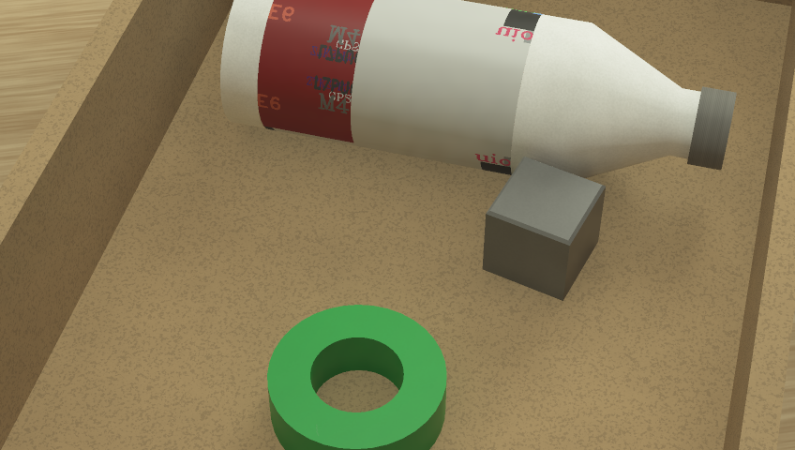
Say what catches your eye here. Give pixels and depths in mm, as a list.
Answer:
- block (543, 228): 569 mm
- bottle (462, 85): 591 mm

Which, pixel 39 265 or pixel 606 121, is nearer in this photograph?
pixel 39 265

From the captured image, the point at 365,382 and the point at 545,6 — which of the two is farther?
the point at 545,6

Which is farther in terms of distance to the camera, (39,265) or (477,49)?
(477,49)

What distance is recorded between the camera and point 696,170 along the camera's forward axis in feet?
2.083

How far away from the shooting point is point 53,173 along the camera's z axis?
544 mm

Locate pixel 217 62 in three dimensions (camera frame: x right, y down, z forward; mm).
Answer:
(-76, -69, 678)

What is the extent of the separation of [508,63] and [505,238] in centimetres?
6.5

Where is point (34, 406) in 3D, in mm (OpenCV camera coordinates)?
(-127, 64, 557)

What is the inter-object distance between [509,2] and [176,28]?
0.155 m

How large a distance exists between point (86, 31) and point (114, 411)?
208 mm

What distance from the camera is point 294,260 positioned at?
23.74 inches

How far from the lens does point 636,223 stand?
2.019ft

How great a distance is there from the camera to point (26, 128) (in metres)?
0.655

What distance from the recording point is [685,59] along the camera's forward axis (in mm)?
679

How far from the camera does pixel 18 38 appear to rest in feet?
2.273

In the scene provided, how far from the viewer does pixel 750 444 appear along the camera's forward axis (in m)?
0.460

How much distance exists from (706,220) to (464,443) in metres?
0.142
